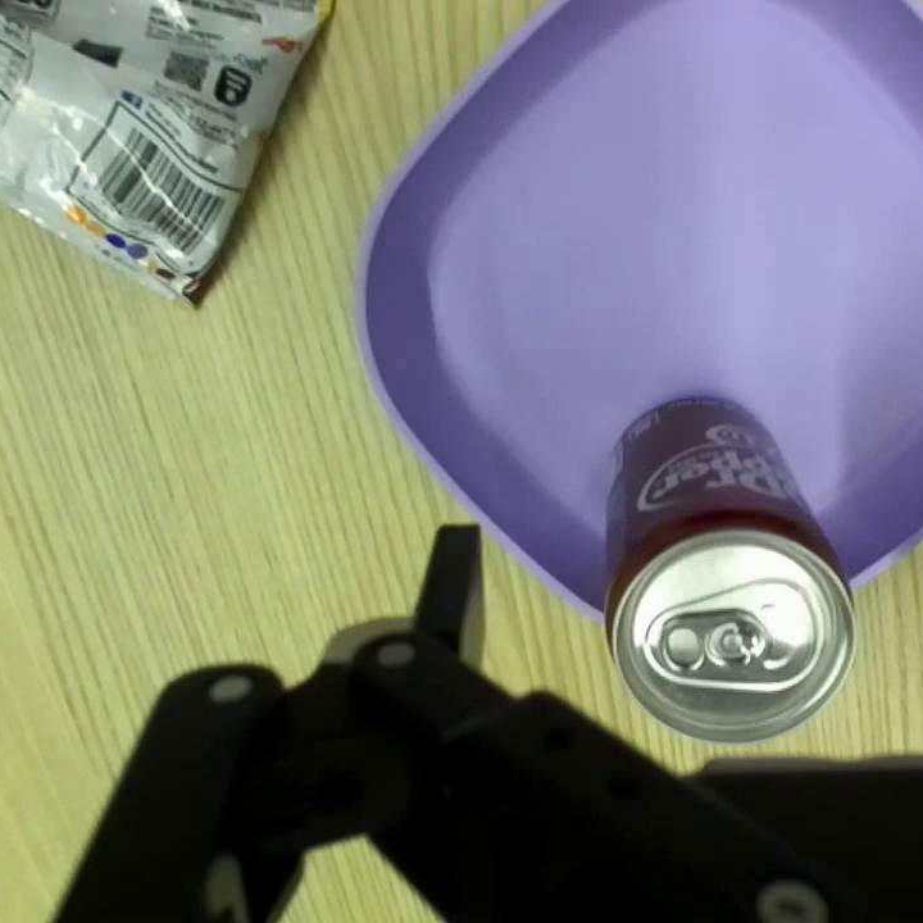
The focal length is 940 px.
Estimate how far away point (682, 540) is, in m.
0.204
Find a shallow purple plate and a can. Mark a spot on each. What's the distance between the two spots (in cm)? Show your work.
Shallow purple plate: pixel (723, 203), depth: about 28.2 cm
Can: pixel (730, 598), depth: about 20.5 cm
Gap in the image plane: about 10.8 cm
Depth gap = 28.2 - 20.5 = 7.7 cm
Total distance = sqrt(gap in the image plane^2 + depth gap^2) = sqrt(10.8^2 + 7.7^2) = 13.3 cm
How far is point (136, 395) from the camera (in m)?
0.313
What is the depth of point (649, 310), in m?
0.293
